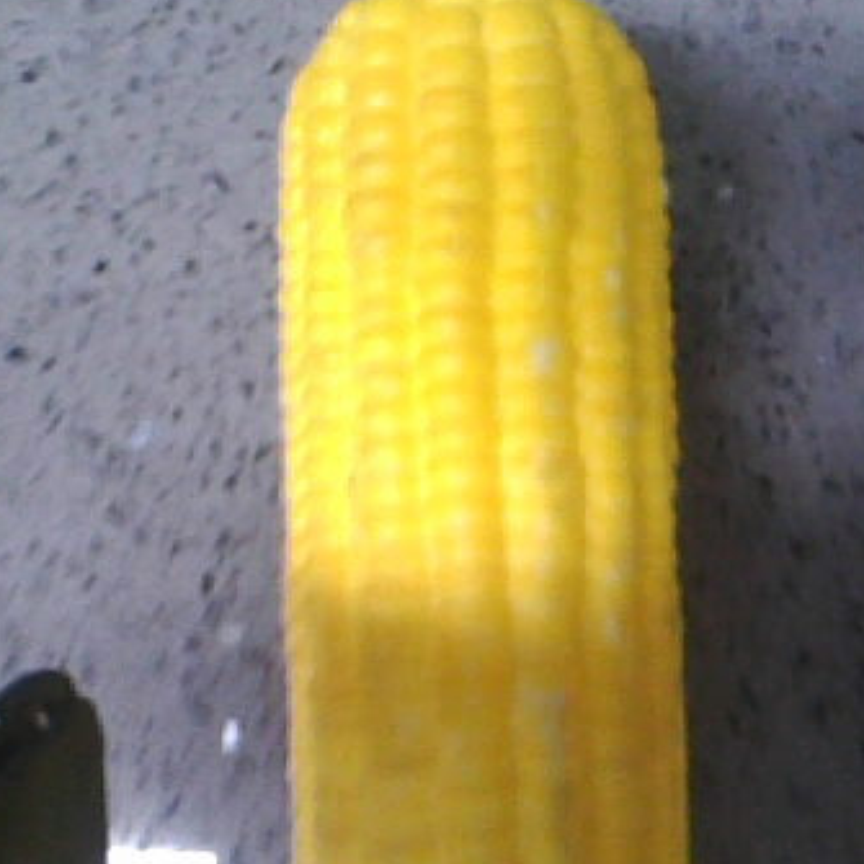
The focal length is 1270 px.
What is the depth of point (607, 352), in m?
0.141
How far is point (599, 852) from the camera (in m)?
0.138
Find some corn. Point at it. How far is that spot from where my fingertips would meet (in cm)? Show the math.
Where the fingertips would meet: at (527, 754), depth: about 11.7 cm
Corn: at (483, 597), depth: about 13.6 cm
Forward = object depth - fingertip depth = 13.6 - 11.7 = 1.9 cm
Right of the fingertips: about -0.4 cm
Down from the fingertips: about -1.1 cm
Total distance = sqrt(forward^2 + right^2 + down^2) = sqrt(1.9^2 + (-0.4)^2 + (-1.1)^2) = 2.2 cm
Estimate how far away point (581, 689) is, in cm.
13.8
